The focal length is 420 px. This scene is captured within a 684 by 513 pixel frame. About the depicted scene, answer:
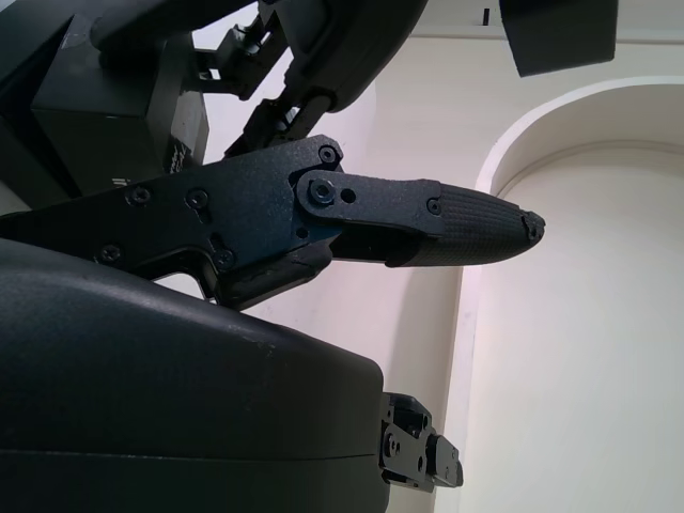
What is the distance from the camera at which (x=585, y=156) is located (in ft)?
3.499

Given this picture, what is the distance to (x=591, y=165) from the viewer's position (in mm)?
1053

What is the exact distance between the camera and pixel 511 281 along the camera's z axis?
95.0cm

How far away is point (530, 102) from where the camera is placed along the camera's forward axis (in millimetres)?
1164

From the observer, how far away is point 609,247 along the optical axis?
0.951 metres

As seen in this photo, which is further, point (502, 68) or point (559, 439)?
point (502, 68)

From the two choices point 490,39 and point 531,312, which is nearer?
point 531,312

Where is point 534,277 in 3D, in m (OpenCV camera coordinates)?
(0.416, 0.045, 0.947)

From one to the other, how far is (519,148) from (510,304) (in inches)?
15.01

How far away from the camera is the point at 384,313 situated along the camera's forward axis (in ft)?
3.463

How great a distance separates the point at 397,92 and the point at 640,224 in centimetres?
73.1

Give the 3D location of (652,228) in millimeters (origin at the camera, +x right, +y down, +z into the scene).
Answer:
(693, -68, 955)

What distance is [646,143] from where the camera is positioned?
1.046 meters

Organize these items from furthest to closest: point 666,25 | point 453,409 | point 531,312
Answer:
point 666,25
point 531,312
point 453,409

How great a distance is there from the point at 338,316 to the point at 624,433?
0.625m

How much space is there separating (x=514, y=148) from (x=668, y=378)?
1.878 feet

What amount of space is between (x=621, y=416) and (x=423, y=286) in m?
0.494

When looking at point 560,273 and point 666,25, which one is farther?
point 666,25

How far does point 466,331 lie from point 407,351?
0.818 ft

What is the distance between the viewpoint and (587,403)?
32.32 inches

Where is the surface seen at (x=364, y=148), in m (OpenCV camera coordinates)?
(0.032, -0.248, 0.952)

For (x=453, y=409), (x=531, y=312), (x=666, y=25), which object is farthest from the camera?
(x=666, y=25)

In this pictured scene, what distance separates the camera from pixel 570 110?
3.187 ft
